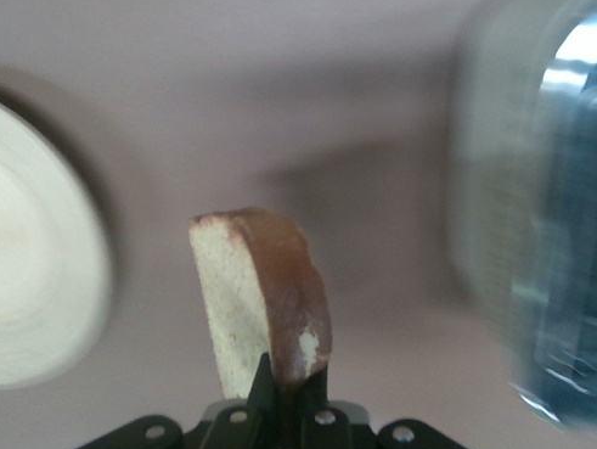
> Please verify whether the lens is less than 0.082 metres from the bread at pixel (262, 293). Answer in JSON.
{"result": false}
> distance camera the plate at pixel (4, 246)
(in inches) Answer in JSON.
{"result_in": 17.7}
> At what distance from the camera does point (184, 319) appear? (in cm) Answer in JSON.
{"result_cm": 48.5}
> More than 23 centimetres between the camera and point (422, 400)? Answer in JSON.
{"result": true}
